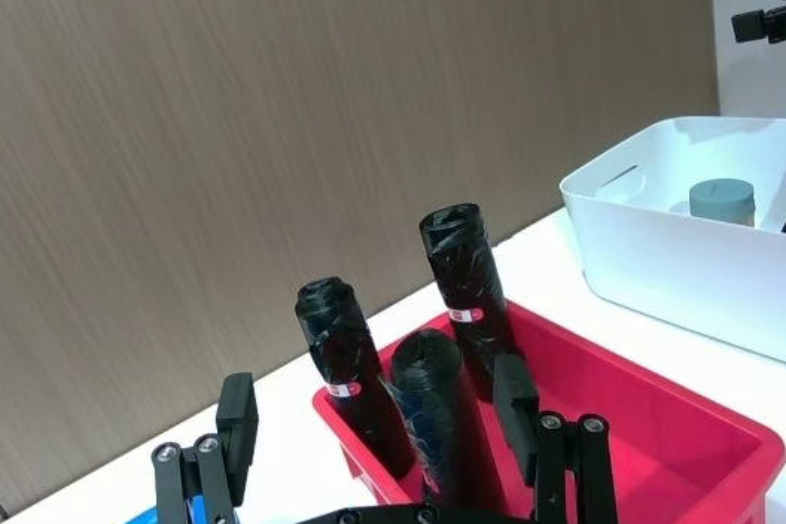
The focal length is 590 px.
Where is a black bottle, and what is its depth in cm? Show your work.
Position in the image: (343, 352)
Opposite edges: (328, 389), (380, 370)
Span in the image = √((380 - 328)² + (389 - 370)²) = 55 px
Real span ≈ 3.8 cm
Distance from the camera = focal length · real span / span in the image = 590 · 3.8 / 55 = 40.8 cm
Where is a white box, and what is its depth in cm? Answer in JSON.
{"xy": [730, 282], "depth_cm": 42.1}
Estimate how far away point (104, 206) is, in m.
0.510
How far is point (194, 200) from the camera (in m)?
0.544
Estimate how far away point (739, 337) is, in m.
0.437
